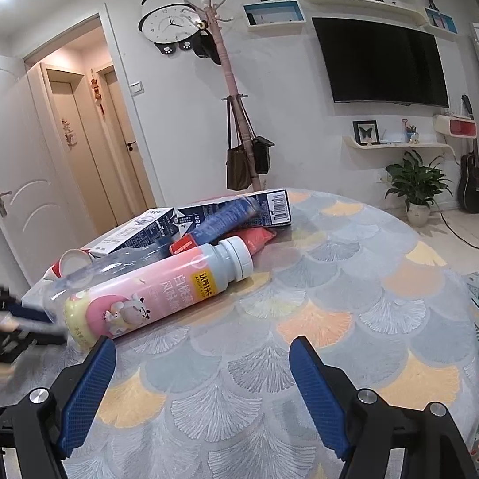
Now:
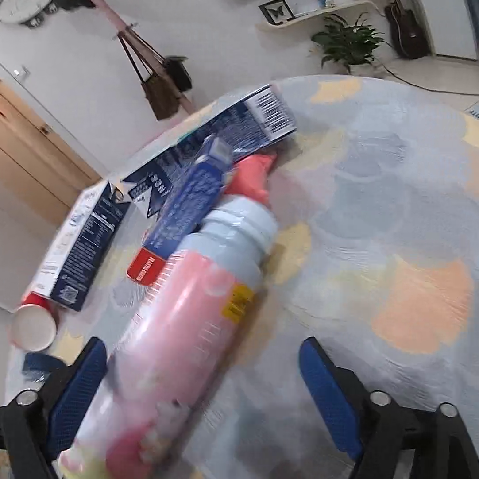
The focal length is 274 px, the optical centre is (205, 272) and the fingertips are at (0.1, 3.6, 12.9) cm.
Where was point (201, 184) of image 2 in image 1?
[219, 223]
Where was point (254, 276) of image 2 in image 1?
[223, 283]
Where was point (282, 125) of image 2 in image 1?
[281, 217]
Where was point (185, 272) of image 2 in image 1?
[191, 257]
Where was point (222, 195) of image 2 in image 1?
[231, 235]
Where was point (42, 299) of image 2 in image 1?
[93, 255]
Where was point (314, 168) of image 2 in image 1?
[293, 249]
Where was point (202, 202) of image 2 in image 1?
[215, 235]
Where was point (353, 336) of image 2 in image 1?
[262, 327]
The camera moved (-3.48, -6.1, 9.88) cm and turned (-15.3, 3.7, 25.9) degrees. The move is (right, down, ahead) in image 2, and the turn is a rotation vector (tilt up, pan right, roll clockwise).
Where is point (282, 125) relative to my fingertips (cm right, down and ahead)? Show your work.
Match in image 1: (281, 217)
Lens distortion: too large to triangulate
Depth by eye ~ 15.9 cm
Right of the camera ~ 5.1 cm
Down from the camera ~ -9.8 cm
From the fingertips = (right, down, depth) - fingertips = (5.1, -9.8, 15.9) - (0.1, 3.6, 12.9) = (5.0, -13.4, 3.0) cm
Would closing now pinch that exact spot? no
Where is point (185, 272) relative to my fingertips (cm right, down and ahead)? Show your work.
Match in image 1: (191, 257)
Lens distortion: small
Without the rotation = (191, 257) rotated by (15.3, -3.7, -25.9) degrees = (150, 195)
Parallax in y = 195 - 272 = -77 px
Pixels from centre = 195 - 272 = -77 px
Depth = (focal length * move down - pixels from centre * move ahead) / parallax = (274 * (-6.1) - (-77) * 9.88) / (-77) = (-1671.4 - (-760.76)) / (-77) = -910.64 / (-77) = 11.8 cm
Right of the camera = (x - centre x) * depth / focal length = (185 - 205) * 11.8 / 274 = -0.9 cm
Down from the camera = (y - centre y) * depth / focal length = (272 - 272) * 11.8 / 274 = 0.0 cm
From the fingertips = (right, down, depth) - fingertips = (-0.9, 0.0, 11.8) - (0.1, 3.6, 12.9) = (-1.0, -3.6, -1.1) cm
Would closing now pinch that exact spot? no
